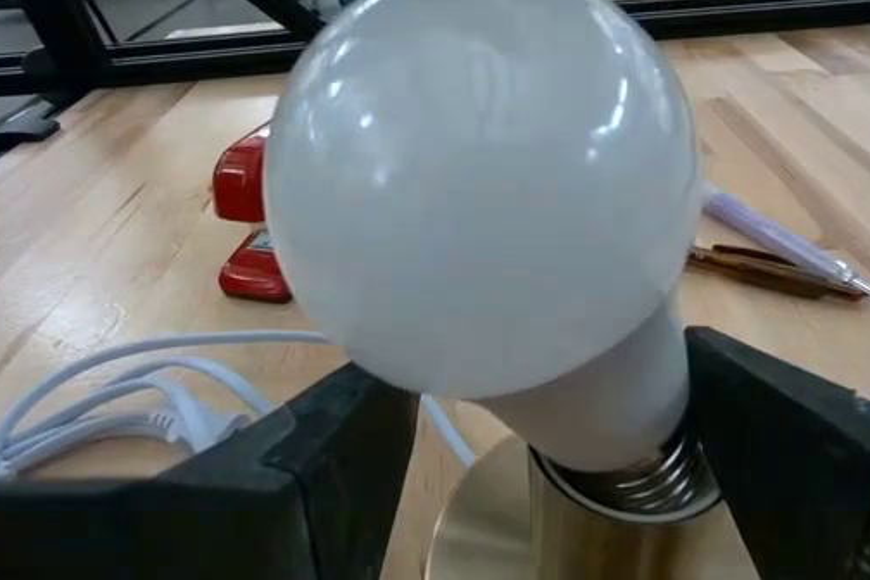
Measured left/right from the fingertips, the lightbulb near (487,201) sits 0.5 in left.
